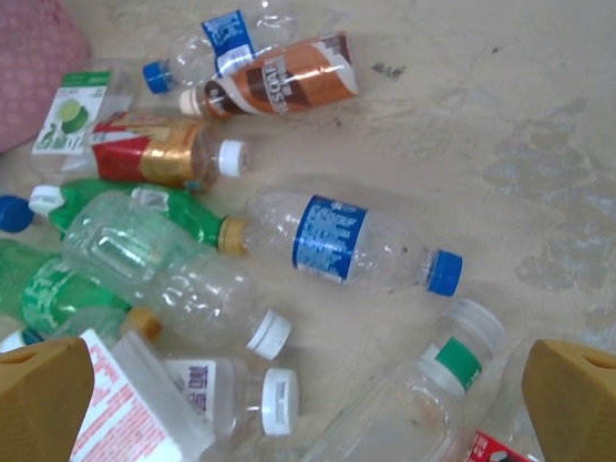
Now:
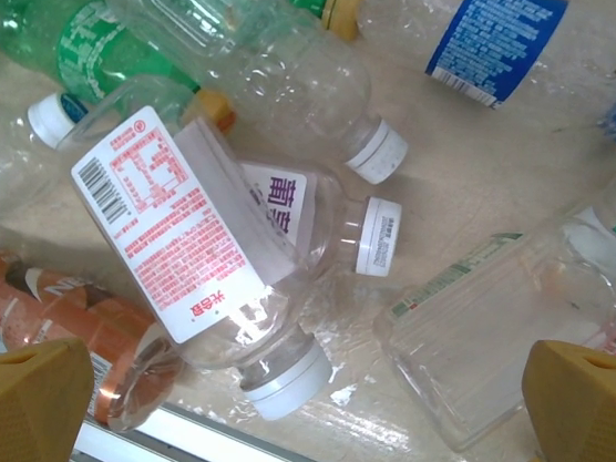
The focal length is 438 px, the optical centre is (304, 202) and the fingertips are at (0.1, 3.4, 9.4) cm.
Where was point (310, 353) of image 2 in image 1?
out of view
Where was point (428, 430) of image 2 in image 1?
out of view
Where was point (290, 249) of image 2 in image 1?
[209, 425]
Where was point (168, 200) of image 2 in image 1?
[104, 398]
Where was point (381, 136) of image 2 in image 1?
[268, 321]
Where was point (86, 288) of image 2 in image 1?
out of view
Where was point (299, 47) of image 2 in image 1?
[200, 267]
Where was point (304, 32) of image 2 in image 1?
[202, 257]
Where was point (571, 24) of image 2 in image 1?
[369, 225]
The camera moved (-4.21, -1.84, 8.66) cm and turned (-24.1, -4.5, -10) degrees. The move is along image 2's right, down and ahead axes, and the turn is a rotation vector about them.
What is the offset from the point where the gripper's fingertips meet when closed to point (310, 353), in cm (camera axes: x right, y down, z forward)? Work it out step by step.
Same point in image 1: out of view, so can't triangulate
Depth by eye ≈ 19.3 cm
Right of the camera = (x - centre x) × depth / focal length = (310 - 304) × 19.3 / 438 = 0.3 cm
Down from the camera = (y - centre y) × depth / focal length = (353 - 202) × 19.3 / 438 = 6.7 cm
From the fingertips = (right, down, depth) - fingertips = (0.3, 6.7, 19.3) - (0.1, 3.4, 9.4) = (0.2, 3.3, 9.9) cm
Would closing now pinch that exact spot? no
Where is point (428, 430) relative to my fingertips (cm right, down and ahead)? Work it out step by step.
Same point in image 1: out of view, so can't triangulate
Depth by eye ≈ 24.4 cm
Right of the camera ≈ 7.0 cm
Down from the camera ≈ 12.9 cm
From the fingertips = (right, down, depth) - fingertips = (7.0, 12.9, 24.4) - (0.1, 3.4, 9.4) = (6.9, 9.5, 15.0) cm
Would closing now pinch that exact spot? no
